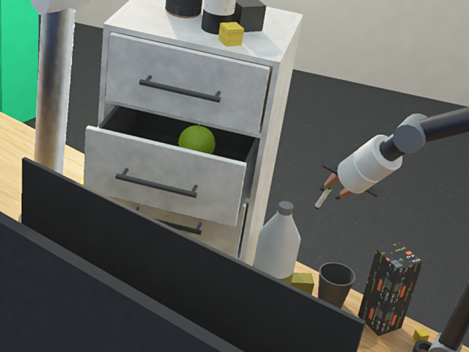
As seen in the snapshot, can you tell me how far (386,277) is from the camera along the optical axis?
1757 millimetres

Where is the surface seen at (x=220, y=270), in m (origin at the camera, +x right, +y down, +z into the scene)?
(-0.021, 0.138, 1.173)

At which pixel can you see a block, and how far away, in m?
(421, 334), 1.805 m

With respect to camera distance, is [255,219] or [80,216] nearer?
[80,216]

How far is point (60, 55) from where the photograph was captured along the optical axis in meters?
1.569

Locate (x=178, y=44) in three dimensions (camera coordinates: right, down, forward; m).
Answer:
(-0.105, -0.246, 1.514)

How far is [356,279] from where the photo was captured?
3059 millimetres

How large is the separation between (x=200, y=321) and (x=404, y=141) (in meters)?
0.480

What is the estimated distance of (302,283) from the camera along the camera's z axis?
1.855 metres

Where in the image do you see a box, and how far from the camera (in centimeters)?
(389, 288), 175.5 centimeters

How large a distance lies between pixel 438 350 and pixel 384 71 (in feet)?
10.380

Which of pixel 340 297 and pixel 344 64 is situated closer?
pixel 340 297

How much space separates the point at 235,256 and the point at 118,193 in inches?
11.74

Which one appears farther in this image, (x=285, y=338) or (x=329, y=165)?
(x=329, y=165)

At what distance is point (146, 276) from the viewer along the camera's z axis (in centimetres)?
126.0

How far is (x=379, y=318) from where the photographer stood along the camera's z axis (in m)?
1.802

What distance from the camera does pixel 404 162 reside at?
3.907 meters

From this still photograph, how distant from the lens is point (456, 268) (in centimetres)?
320.7

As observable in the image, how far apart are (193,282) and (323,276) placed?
727 mm
